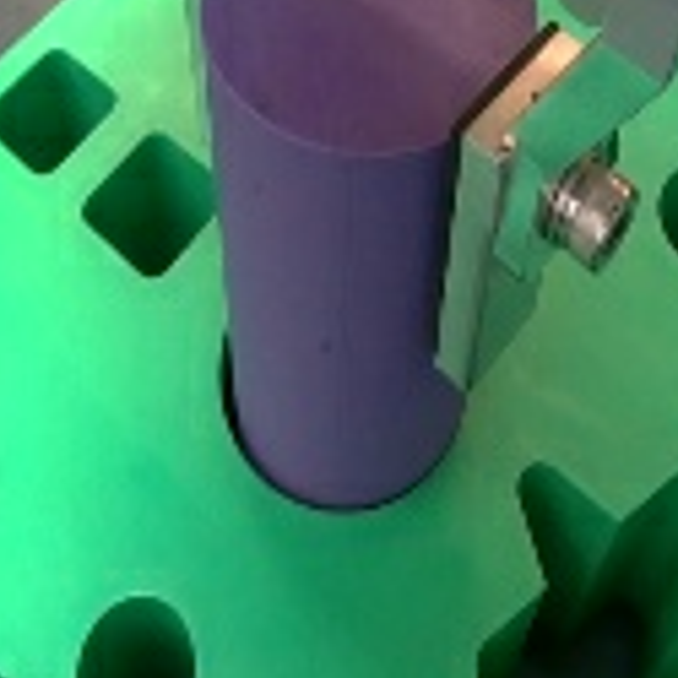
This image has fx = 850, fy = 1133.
[request] Estimate, in the real 3D scene, the distance from the surface at (78, 344) to the surface at (501, 154).
[reply] Approx. 113 millimeters.
[request] What's the z-distance of the surface at (208, 442) from the camera?
[reply] Approx. 177 millimeters.
[request] In this image, which is closer: the surface at (349, 675) or the surface at (78, 344)?
[reply] The surface at (349, 675).
[request] Depth to the surface at (528, 56), please.
[reply] Approx. 116 millimeters.
[request] Give me the depth of the surface at (501, 154).
[reply] Approx. 109 millimeters.
[request] How far from the camera would you say the surface at (599, 675) is?
[reply] Approx. 200 millimeters.
[request] Distance of the surface at (219, 669) from the lens?
[reply] Approx. 155 millimeters.
